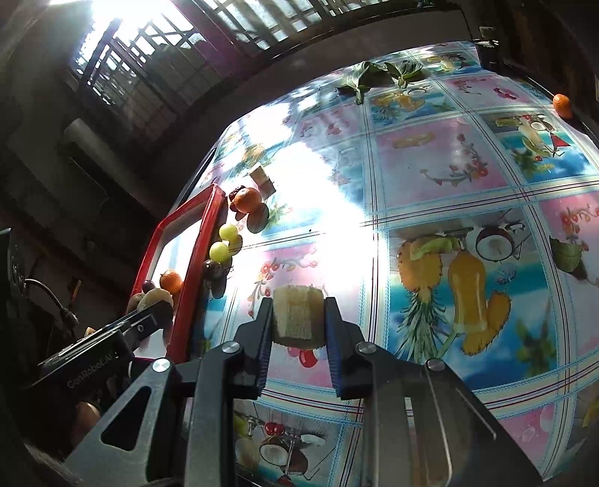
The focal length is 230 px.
**camera to pixel <157, 304> distance pls**
15.5 cm.

**Is pixel <317, 176> out past 16 cm from the camera? Reply YES or NO.**
YES.

**Is distance camera to pixel <361, 157> smaller than 10 cm? Reply YES or NO.**
NO.

**Where along the depth axis is pixel <397, 365>, counting from the camera?**
6.2 cm.

**Please compute the straight-line distance between pixel <157, 304> and pixel <165, 366>.**
11.9 cm.

**Estimate the camera's range to pixel <165, 366>.**
5.8 cm.

**How much distance lies between pixel <494, 252> and pixel <397, 365>, point to point?**
12.8 cm.

**So which is further, pixel <494, 252> or pixel <432, 84>?**
Pixel <432, 84>.

